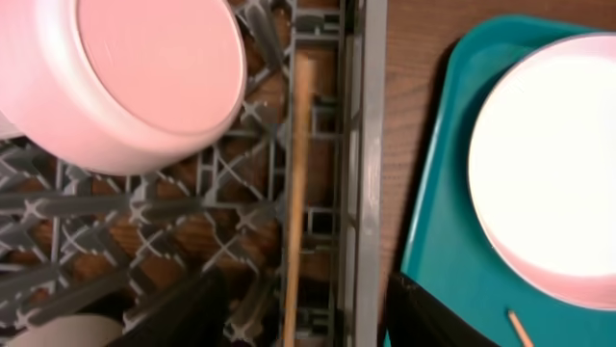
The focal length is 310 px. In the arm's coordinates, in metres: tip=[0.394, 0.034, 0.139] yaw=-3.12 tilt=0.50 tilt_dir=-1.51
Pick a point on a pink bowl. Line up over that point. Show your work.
Pink bowl: pixel (124, 78)
Spot straight below the gripper: (311, 231)
Gap right in the picture ≈ -0.076 m
Gap up in the picture ≈ 0.074 m
Picture right, in the arm's axes = (cos(yaw), sin(yaw)) = (cos(-3.12), sin(-3.12)) = (-1.000, -0.022)
Picture up, in the arm's axes = (-sin(yaw), cos(yaw)) = (0.022, -1.000)
Move = gap right × picture right + gap up × picture up = -0.076 × (-1.000, -0.022) + 0.074 × (0.022, -1.000) = (0.078, -0.072) m
Goal = tip + move = (0.394, 0.034) + (0.078, -0.072) = (0.472, -0.038) m
Distance to move = √(0.078² + (-0.072)²) = 0.106 m
Lined up before moving (within 0.02 m)? 0.106 ≥ 0.02, so no
